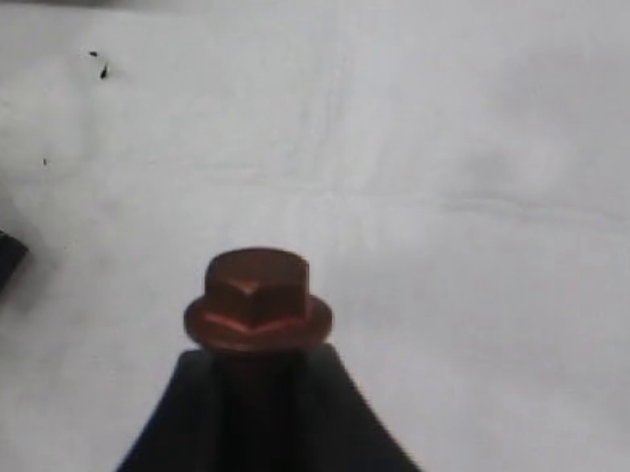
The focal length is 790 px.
depth of pixel x=408, y=305
(in cm)
32.5
Measure how much further back pixel x=186, y=49 is relative to pixel x=279, y=366. (in cm)
24.5
how much behind pixel x=219, y=343 is pixel x=514, y=256
(in cm)
23.4
Tell me by how much pixel x=390, y=115 is farther from the camera than the copper bolt @ x=258, y=302. (in cm)
24.7
how about pixel x=427, y=55, is it farther than 15 cm from the camera
Return a boolean.
True
how far apart pixel x=514, y=256 and pixel x=219, y=343
(in cm)
25.1
